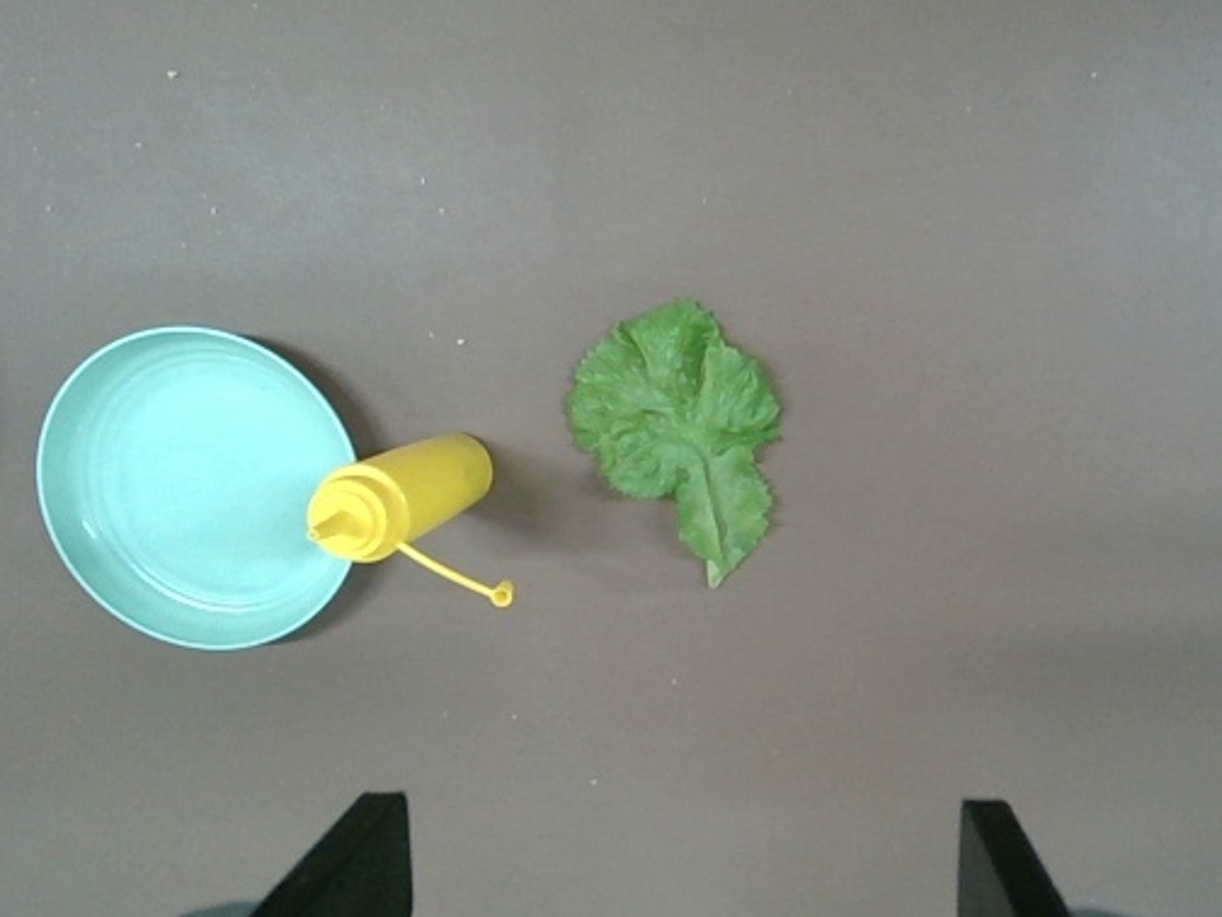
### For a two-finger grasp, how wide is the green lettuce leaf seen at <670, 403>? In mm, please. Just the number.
141

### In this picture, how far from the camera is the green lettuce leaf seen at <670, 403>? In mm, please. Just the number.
557

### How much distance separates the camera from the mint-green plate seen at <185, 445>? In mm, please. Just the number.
576

